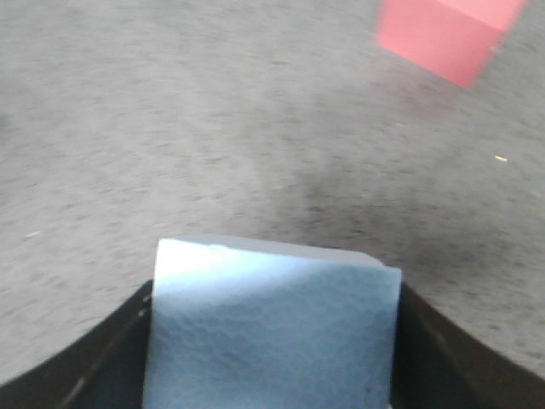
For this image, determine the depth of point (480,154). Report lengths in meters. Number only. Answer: 0.247
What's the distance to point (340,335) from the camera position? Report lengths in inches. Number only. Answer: 3.6
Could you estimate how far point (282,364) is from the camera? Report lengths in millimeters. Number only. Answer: 91
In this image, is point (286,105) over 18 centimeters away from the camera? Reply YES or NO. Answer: YES
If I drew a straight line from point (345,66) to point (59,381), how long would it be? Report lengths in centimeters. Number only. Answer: 24.4
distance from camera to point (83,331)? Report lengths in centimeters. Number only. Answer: 25.1
